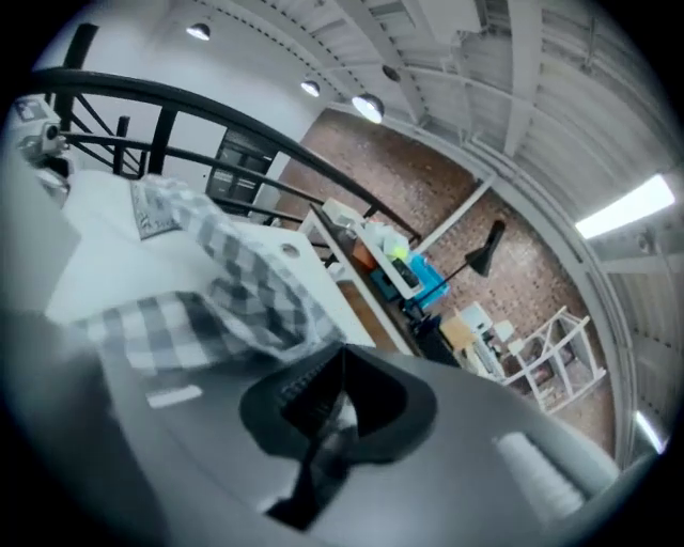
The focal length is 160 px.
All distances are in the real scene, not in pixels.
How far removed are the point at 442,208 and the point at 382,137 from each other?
7.400 feet

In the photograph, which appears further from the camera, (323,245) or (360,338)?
(323,245)

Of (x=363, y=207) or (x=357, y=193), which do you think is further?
(x=363, y=207)

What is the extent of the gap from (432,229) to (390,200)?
0.990 meters

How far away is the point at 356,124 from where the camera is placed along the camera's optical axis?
3535mm

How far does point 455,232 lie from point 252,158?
6713 millimetres

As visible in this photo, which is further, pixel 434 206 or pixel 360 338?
pixel 434 206

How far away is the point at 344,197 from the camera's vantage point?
11.967ft

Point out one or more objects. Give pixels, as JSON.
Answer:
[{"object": "checked pillowcase", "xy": [213, 287]}]

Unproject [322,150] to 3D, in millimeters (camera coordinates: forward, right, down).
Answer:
(4288, -674, -3556)

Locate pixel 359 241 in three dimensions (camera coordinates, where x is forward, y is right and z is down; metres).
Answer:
(0.753, 0.072, -0.116)

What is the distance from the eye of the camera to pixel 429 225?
249.2 centimetres

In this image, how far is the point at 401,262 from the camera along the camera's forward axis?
2.063 feet

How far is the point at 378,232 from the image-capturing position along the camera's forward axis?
652 millimetres

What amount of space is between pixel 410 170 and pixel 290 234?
313.5 cm

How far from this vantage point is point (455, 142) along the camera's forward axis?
7.083ft

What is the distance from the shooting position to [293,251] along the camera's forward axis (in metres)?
0.432

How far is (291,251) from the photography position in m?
0.427
